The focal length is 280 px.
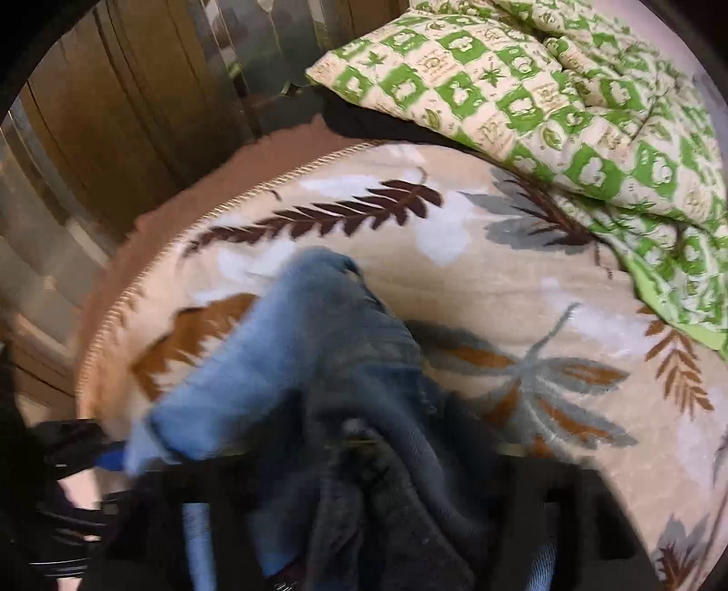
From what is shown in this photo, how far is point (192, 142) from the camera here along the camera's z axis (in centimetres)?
45.3

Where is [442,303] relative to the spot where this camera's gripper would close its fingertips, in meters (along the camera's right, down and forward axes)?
(0.042, -0.047, 0.034)

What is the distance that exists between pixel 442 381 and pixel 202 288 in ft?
0.569

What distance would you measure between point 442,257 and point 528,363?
0.089 metres

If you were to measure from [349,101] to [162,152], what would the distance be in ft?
1.640

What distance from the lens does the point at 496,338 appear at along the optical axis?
5.85 inches

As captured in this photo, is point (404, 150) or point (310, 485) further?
point (404, 150)

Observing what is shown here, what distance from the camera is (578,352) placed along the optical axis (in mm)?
136

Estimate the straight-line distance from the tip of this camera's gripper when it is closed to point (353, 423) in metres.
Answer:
0.038

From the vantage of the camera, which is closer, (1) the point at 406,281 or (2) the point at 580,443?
(2) the point at 580,443

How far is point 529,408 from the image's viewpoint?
0.127 m

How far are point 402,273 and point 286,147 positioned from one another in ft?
0.766

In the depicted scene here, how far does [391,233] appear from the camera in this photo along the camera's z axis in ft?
0.642

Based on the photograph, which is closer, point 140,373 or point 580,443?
point 580,443

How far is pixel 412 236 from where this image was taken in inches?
7.59

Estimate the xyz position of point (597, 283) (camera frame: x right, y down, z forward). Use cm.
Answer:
(16.6, -2.7, 15.3)

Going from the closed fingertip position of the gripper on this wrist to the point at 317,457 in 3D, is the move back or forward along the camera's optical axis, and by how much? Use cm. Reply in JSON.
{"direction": "back", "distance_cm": 4.3}

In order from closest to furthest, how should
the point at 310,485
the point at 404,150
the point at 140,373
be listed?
the point at 310,485, the point at 140,373, the point at 404,150

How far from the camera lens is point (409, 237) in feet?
0.631

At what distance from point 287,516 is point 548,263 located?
0.683ft

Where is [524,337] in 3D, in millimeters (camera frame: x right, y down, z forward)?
(91, 10, 146)

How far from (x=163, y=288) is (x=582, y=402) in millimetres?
312

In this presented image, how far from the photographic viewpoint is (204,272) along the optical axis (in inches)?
7.30

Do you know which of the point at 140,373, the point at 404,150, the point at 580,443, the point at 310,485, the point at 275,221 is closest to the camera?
the point at 310,485

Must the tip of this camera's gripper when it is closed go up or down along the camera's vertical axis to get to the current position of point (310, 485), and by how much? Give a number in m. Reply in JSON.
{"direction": "down", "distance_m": 0.019}

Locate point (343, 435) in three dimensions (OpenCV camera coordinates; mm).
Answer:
(-9, 39, 91)

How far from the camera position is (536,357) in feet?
0.457
